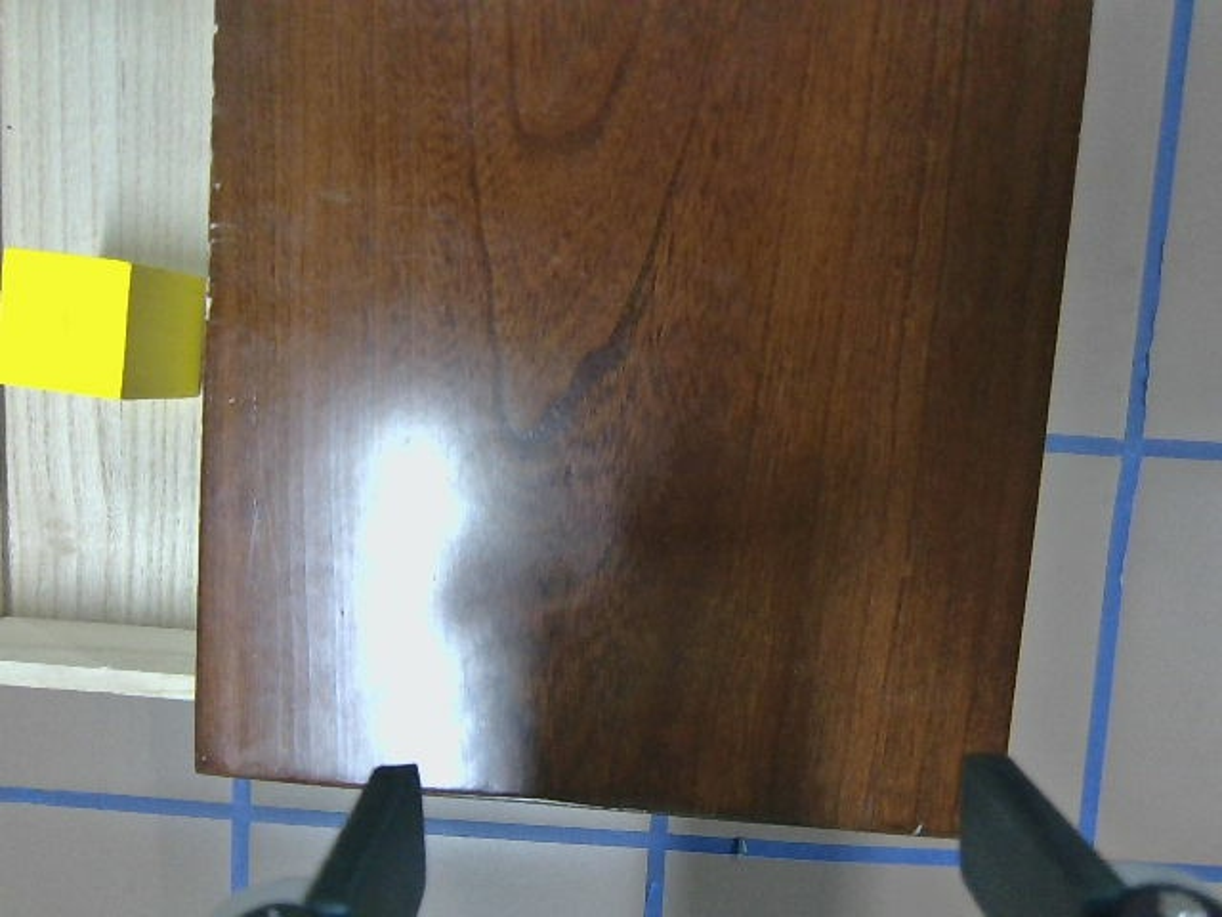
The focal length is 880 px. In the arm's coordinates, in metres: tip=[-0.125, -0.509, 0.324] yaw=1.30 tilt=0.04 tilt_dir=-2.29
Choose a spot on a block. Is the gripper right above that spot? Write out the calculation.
Block: at (90, 325)
Going straight down, the gripper lands at: (669, 616)
Gap right in the picture ≈ -0.210 m
Gap up in the picture ≈ 0.094 m
Picture right, in the arm's axes = (cos(yaw), sin(yaw)) = (cos(1.30), sin(1.30)) = (0.267, 0.964)
Picture up, in the arm's axes = (-sin(yaw), cos(yaw)) = (-0.964, 0.267)
Move = gap right * picture right + gap up * picture up = -0.210 * (0.267, 0.964) + 0.094 * (-0.964, 0.267) = (-0.147, -0.177) m
Goal = tip + move = (-0.125, -0.509) + (-0.147, -0.177) = (-0.272, -0.686) m
Distance to move = sqrt((-0.147)^2 + (-0.177)^2) = 0.230 m
Lined up (within 0.02 m)? 0.230 >= 0.02, so no
